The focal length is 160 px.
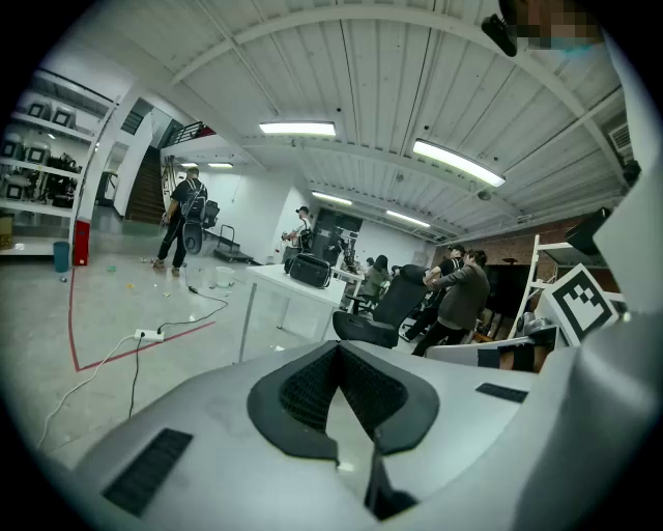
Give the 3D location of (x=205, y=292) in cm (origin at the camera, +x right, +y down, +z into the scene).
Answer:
(-170.4, 37.2, 170.7)

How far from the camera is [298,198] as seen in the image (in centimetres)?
441.3

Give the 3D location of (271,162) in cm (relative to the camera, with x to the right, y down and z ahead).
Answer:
(-172.4, -281.9, 367.8)

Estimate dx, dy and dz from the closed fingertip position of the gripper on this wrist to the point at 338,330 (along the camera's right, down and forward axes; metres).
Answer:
(0.021, 0.497, 1.147)

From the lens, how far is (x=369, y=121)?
1.69m

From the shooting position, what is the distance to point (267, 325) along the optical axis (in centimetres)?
165.4

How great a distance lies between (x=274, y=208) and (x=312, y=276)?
3661 millimetres

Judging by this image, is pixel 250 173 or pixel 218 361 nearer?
pixel 218 361

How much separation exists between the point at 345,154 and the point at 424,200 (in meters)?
2.20

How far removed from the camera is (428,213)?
3812 millimetres

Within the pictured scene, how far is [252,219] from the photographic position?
4.04 m

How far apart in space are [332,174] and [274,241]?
7.632 ft

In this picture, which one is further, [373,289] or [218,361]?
[373,289]

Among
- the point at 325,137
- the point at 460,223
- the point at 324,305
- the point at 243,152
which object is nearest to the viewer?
the point at 324,305

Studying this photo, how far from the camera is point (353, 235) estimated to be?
4.96 meters

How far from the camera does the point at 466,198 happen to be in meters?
2.16

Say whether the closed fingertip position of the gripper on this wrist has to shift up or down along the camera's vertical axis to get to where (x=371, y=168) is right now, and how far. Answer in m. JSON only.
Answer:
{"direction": "up", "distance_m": 2.042}

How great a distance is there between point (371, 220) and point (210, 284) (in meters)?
4.51

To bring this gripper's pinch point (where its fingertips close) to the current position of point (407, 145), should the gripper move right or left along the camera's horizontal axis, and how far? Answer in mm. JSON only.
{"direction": "right", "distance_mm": 1082}

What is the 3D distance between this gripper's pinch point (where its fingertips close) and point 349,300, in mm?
3151

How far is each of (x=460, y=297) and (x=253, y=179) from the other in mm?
5379

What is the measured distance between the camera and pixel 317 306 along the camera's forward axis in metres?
0.84

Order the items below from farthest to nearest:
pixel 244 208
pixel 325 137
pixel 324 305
1. pixel 244 208
2. pixel 325 137
3. pixel 324 305

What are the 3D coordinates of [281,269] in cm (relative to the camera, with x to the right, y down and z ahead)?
(-42.3, 3.4, 119.9)

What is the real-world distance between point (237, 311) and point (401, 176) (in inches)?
141.15

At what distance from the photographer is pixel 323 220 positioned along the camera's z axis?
507.9 cm

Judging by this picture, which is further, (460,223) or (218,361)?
(460,223)
